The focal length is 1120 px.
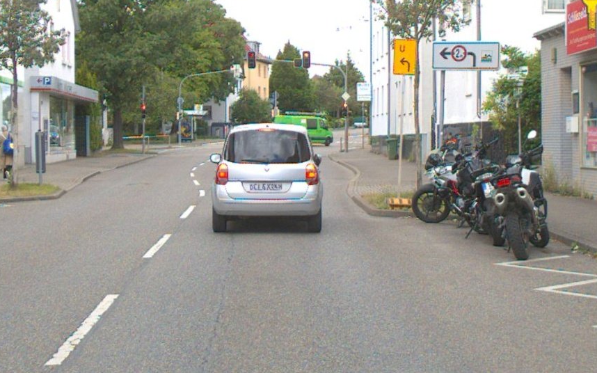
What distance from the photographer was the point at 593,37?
2125 centimetres

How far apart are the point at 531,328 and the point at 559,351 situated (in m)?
0.86

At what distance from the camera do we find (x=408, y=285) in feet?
37.1

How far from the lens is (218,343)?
8.10 metres

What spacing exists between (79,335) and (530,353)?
3280 mm

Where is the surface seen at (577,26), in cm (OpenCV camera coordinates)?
(555, -304, 2229)

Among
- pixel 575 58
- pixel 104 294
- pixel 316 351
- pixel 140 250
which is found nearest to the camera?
pixel 316 351

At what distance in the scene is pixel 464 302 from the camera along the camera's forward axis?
10.3 m

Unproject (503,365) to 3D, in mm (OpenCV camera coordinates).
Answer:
(1357, 1129, 7535)

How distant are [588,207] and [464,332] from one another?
12954 mm

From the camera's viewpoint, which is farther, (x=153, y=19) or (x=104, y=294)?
(x=153, y=19)

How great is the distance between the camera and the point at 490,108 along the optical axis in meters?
30.9

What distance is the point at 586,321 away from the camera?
30.7 ft

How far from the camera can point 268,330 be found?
8.66 m

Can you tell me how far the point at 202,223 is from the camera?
18.4 metres

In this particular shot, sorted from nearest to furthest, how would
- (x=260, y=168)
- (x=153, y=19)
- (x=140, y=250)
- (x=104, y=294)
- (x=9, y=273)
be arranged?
(x=104, y=294), (x=9, y=273), (x=140, y=250), (x=260, y=168), (x=153, y=19)

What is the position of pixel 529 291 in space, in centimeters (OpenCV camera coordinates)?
(225, 98, 1106)

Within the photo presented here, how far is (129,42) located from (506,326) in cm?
6554

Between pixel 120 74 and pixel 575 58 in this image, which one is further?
pixel 120 74

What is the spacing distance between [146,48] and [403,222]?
52884 millimetres

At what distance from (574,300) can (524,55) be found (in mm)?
23172

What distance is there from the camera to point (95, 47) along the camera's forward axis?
7300 cm

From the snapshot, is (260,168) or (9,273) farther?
(260,168)
